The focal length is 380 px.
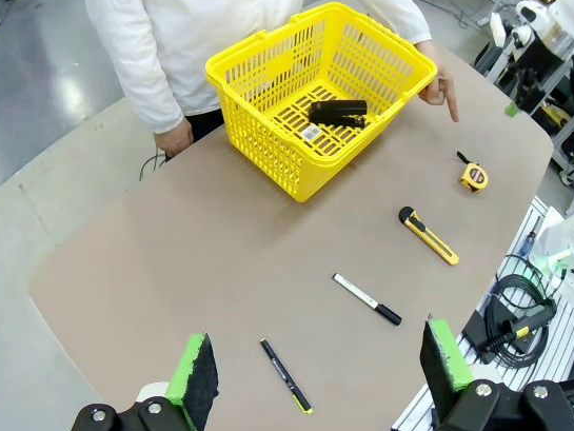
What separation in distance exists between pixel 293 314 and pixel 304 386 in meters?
0.115

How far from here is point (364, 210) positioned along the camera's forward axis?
0.690 meters

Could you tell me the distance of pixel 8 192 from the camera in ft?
4.795

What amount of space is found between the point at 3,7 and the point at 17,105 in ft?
4.496

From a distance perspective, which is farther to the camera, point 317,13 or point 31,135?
point 31,135

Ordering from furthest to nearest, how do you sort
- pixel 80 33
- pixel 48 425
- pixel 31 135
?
pixel 80 33 > pixel 31 135 > pixel 48 425

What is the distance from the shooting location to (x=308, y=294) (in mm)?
605

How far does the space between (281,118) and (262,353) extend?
451 millimetres

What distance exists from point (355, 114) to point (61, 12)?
2.544 m

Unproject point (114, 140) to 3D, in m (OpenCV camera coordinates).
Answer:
(-0.821, -0.357, 1.669)

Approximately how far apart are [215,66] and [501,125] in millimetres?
748

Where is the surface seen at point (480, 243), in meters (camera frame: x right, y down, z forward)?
(0.388, 0.056, 0.697)

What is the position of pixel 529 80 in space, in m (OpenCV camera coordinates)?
(0.433, -0.243, 0.558)

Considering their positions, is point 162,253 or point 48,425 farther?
point 48,425

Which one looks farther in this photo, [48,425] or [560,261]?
[48,425]

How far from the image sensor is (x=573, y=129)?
180.6 centimetres

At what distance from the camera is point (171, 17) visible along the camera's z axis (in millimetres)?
558

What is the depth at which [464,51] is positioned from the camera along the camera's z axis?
256.3 centimetres

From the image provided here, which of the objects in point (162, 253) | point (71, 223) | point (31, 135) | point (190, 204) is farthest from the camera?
point (31, 135)

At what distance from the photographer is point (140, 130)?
67.56 inches

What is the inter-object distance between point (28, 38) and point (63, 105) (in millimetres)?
858

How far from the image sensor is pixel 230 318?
0.570 metres

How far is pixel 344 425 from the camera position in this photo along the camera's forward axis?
518mm
